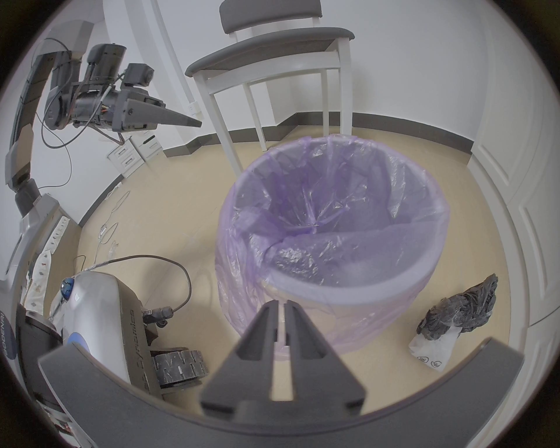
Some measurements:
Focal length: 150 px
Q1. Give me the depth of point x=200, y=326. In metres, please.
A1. approximately 0.293 m

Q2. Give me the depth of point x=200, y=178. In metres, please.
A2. approximately 0.743 m

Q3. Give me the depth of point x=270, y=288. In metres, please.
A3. approximately 0.098 m

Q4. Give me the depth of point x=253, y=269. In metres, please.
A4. approximately 0.106 m

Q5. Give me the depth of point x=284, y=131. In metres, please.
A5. approximately 0.832 m

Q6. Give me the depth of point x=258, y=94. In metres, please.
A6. approximately 0.640 m

